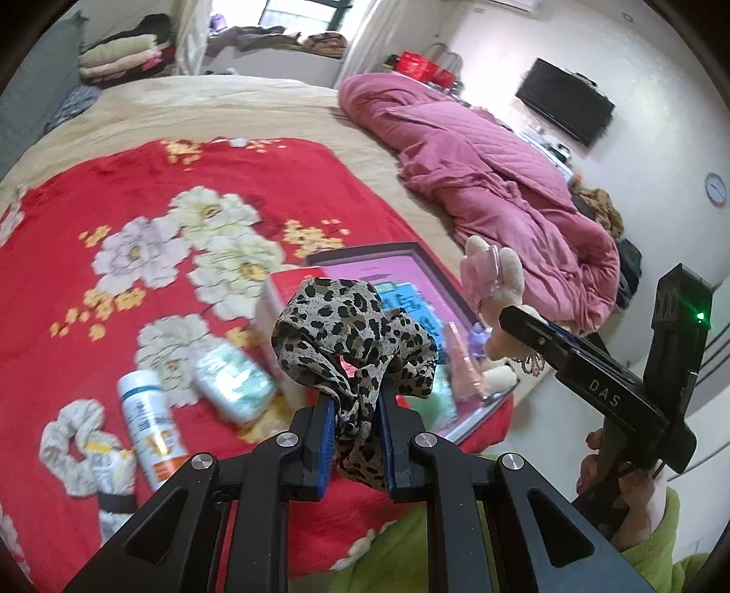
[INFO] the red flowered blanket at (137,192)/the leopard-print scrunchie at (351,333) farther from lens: The red flowered blanket
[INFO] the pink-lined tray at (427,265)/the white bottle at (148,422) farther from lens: The pink-lined tray
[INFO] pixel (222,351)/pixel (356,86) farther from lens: Pixel (356,86)
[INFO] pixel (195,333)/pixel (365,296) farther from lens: Pixel (195,333)
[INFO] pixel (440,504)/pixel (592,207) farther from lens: Pixel (592,207)
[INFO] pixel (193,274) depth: 314 mm
